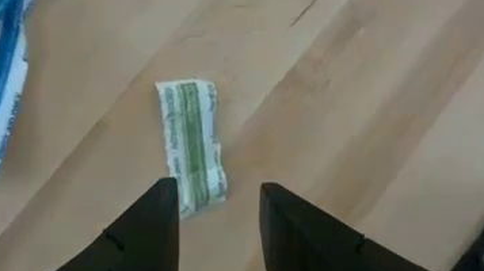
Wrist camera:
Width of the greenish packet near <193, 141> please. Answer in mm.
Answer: 22mm
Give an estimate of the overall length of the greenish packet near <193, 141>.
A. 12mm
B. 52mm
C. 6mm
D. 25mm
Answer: B. 52mm
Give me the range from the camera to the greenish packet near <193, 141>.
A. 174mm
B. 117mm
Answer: A. 174mm
